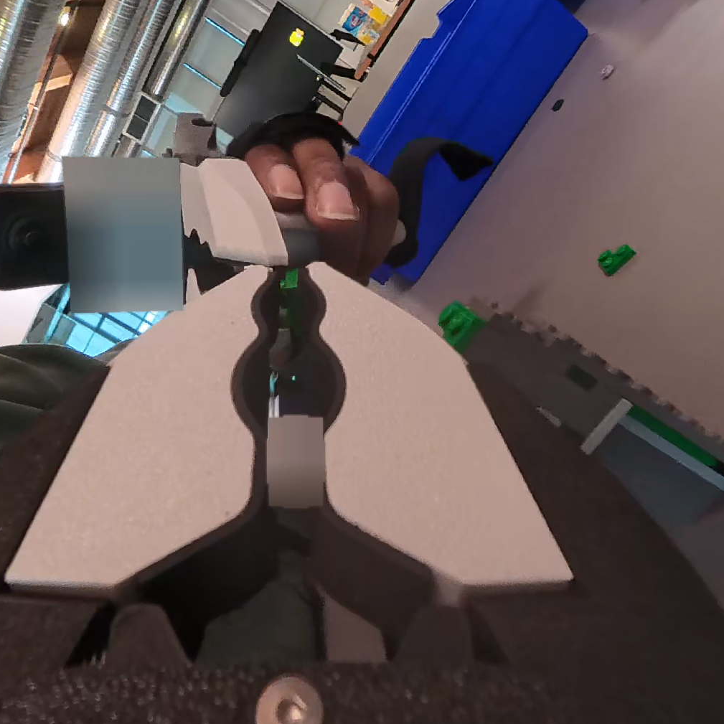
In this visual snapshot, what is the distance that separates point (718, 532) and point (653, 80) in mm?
312

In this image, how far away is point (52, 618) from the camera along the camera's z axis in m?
0.06

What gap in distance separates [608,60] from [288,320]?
1.400 feet

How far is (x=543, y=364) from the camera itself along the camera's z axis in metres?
0.15

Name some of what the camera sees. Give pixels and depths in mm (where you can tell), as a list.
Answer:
- grey build (645, 425): 160 mm
- small dark green plate (290, 280)

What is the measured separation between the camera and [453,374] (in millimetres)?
97

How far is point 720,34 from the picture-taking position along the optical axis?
0.34 m

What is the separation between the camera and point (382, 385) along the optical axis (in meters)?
0.09

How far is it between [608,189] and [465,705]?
1.158 feet

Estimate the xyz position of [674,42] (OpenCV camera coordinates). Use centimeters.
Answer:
(19.4, -20.5, 37.7)

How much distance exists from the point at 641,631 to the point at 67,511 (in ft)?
0.21

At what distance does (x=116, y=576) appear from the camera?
64mm

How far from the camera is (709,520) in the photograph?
17.6 centimetres

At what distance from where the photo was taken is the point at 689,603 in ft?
0.23

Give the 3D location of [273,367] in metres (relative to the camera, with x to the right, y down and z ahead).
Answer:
(-0.028, 0.000, 0.170)
